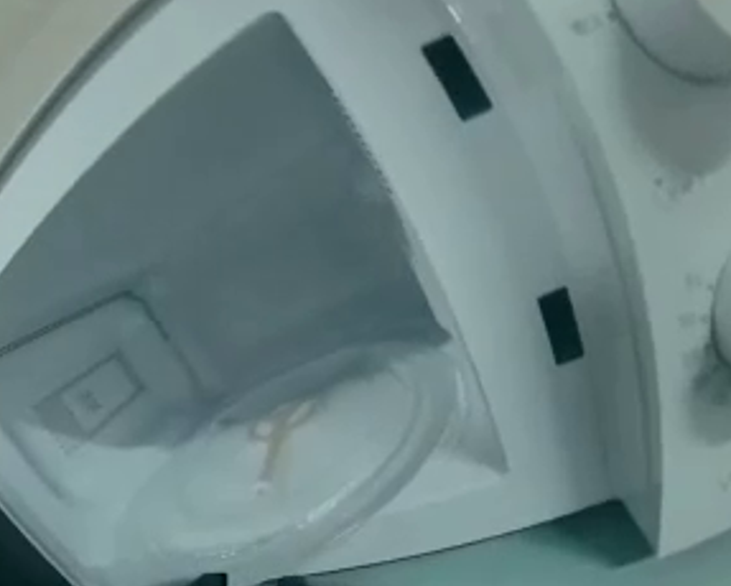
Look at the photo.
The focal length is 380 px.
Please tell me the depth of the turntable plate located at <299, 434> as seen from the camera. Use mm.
approximately 246 millimeters
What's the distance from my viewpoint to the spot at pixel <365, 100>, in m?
approximately 0.111 meters
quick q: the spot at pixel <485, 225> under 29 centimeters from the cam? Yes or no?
yes
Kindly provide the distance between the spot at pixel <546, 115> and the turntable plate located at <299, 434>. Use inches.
approximately 8.7 inches
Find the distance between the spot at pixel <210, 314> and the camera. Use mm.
approximately 412 millimeters
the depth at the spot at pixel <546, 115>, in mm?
approximately 107 millimeters
